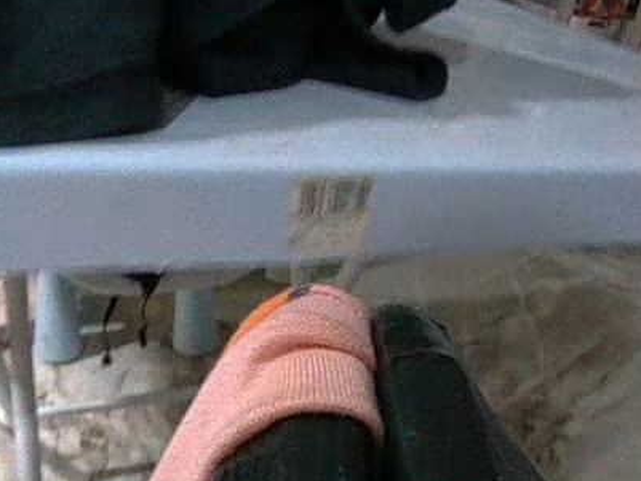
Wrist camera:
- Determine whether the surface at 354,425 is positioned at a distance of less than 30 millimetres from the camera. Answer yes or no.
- No
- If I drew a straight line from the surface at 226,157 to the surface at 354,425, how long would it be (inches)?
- 6.9 inches
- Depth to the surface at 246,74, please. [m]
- 0.288 metres
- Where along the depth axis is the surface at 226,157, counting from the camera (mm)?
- 229 millimetres
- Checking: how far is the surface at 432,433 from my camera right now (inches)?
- 2.5 inches
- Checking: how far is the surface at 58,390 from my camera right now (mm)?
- 1107 millimetres
